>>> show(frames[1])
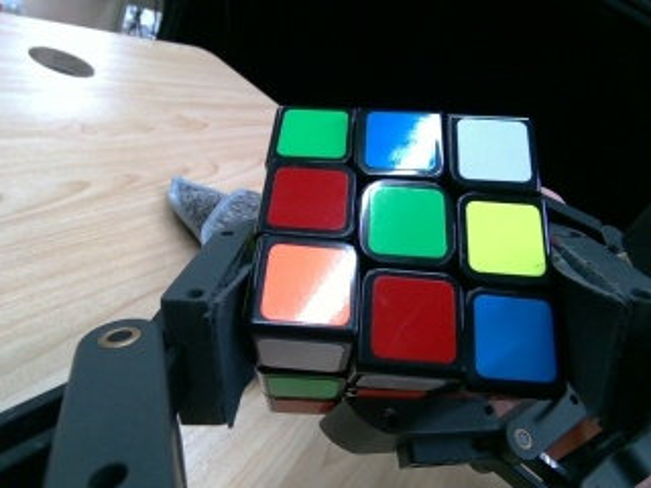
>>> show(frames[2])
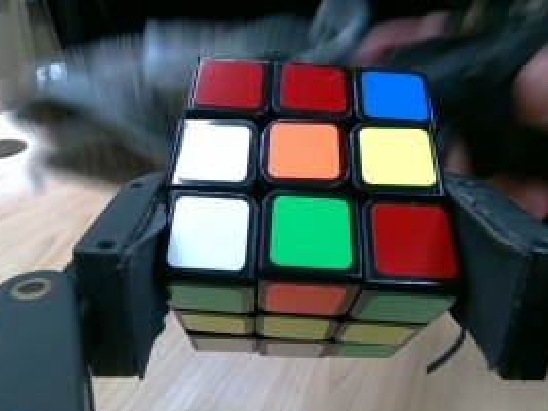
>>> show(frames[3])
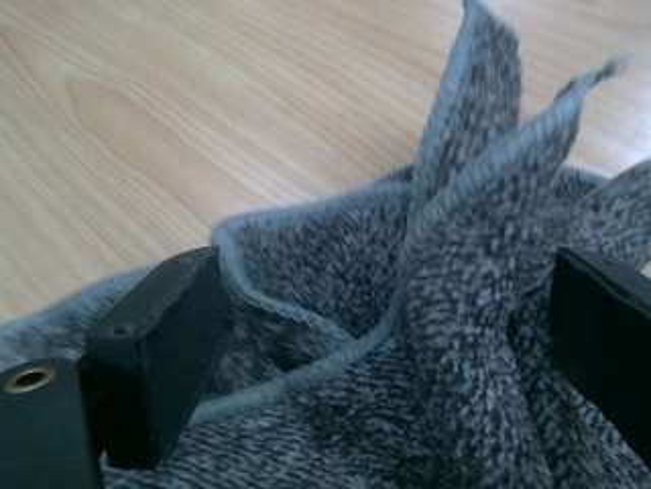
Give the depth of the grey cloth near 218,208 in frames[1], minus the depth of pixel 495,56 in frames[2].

123 mm.

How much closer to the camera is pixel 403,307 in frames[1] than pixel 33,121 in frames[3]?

103 mm.

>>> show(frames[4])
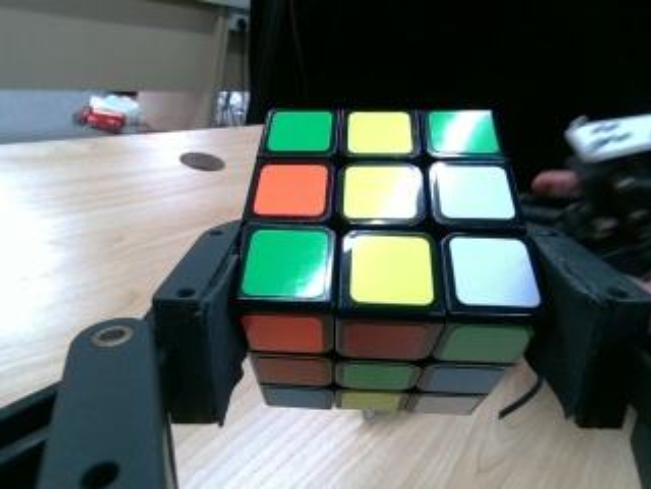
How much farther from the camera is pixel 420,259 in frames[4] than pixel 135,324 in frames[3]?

22 mm.

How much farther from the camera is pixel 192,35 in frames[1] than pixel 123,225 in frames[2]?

1308 mm.

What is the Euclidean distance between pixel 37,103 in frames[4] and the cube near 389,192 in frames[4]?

2445 mm.

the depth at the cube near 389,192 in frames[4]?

98 mm.

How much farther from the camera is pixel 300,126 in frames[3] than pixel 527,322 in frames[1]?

100 mm.

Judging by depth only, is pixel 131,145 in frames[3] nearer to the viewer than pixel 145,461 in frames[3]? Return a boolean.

False

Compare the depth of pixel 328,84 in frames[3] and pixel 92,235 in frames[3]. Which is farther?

Pixel 328,84 in frames[3].

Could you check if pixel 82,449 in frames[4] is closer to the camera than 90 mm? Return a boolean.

True

